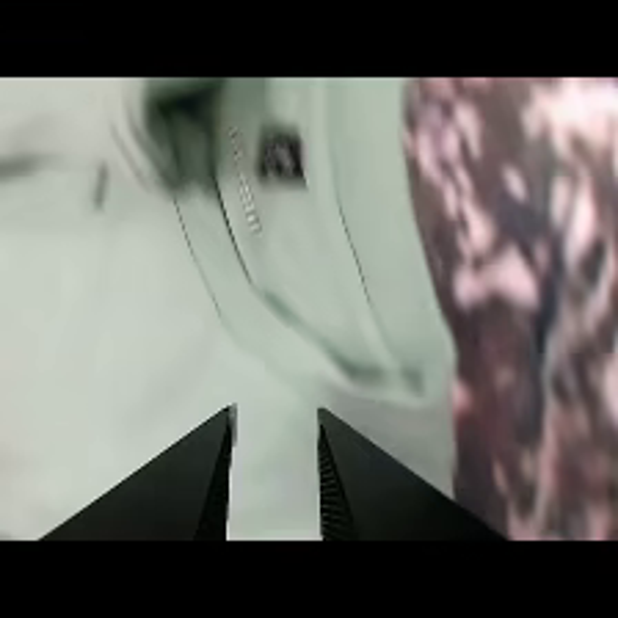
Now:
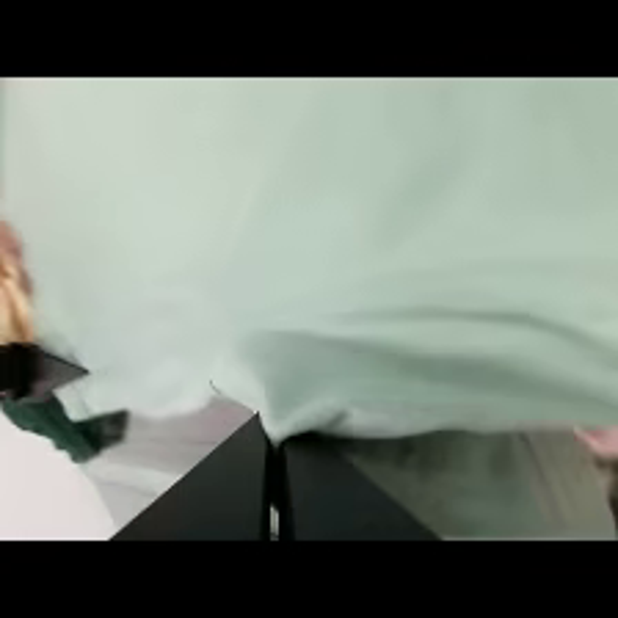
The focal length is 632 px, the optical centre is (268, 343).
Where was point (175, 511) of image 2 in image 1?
on the gripper
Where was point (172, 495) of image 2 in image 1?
on the gripper
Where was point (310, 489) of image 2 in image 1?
on the gripper
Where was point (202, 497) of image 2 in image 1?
on the gripper
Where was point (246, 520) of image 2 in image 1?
on the gripper
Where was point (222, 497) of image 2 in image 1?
on the gripper
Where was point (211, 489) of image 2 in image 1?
on the gripper
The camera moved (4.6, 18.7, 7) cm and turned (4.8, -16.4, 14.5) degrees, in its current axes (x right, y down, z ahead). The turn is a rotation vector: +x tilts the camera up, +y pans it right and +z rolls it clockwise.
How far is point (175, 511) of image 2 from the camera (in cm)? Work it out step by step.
In image 1: it moves with the camera, so can't triangulate
Depth by eye: about 13.1 cm
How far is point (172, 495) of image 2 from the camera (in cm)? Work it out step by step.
In image 1: it moves with the camera, so can't triangulate
Depth by eye: about 13.9 cm
